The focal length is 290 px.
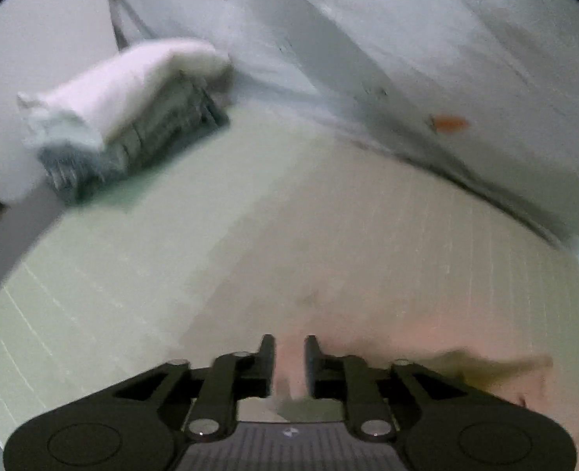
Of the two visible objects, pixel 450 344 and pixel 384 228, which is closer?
pixel 450 344

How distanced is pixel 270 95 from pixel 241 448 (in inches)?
22.83

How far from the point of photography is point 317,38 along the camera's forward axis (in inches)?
15.78

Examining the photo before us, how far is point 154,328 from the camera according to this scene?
252mm

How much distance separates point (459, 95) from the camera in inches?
13.82

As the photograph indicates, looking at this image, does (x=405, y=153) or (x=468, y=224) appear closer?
(x=468, y=224)

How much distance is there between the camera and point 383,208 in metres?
0.385

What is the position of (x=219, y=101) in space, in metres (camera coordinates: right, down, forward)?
(-0.143, -0.284, 0.559)

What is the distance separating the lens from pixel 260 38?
445 millimetres

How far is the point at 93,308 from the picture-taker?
0.258m

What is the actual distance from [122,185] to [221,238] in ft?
0.667

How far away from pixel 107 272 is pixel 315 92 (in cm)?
44.7

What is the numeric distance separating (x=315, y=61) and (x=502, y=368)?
52.2 centimetres

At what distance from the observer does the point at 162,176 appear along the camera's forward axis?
1.333 feet

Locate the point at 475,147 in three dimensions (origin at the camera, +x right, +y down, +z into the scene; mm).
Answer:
(305, -152, 396)

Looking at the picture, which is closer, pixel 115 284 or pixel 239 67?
pixel 115 284

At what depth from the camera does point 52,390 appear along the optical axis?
0.621 ft

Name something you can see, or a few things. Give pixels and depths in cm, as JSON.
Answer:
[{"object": "mat", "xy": [95, 286], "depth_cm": 27.6}, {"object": "pale wall", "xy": [447, 67], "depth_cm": 33.2}]
